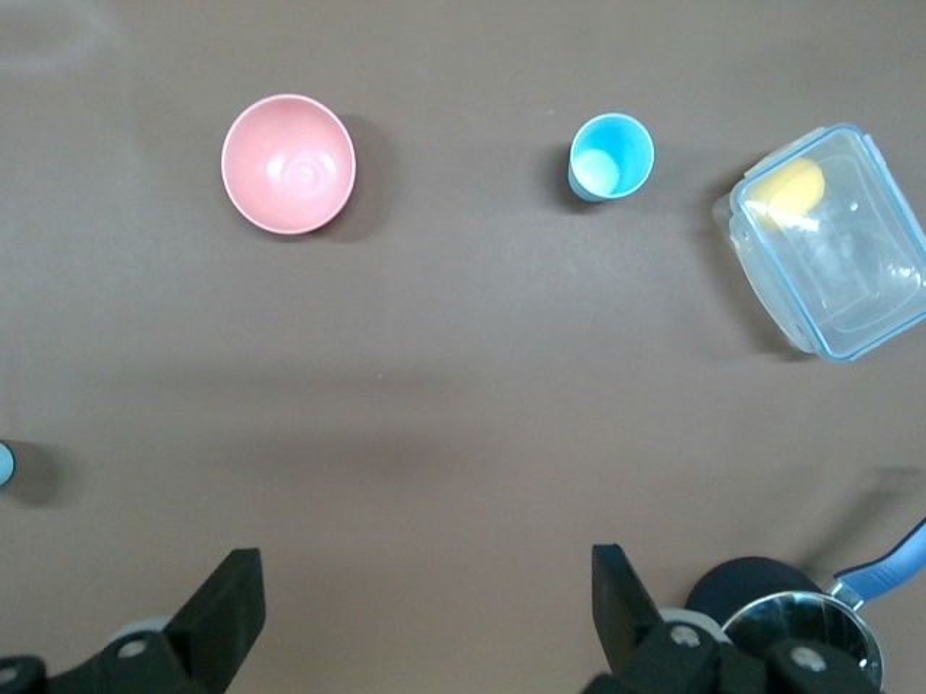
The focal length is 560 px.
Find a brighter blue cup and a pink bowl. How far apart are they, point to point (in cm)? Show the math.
Brighter blue cup: at (612, 152), depth ~ 57.5 cm
Pink bowl: at (287, 152), depth ~ 58.0 cm
Gap across the image ~ 33.7 cm
Depth gap = 58.0 - 57.5 = 0.5 cm
Straight-line distance = sqrt(gap across the image**2 + depth gap**2) = sqrt(33.7**2 + 0.5**2) = 33.7 cm
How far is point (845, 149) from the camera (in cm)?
52.0
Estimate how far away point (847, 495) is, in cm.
61.6
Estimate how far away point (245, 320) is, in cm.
61.6
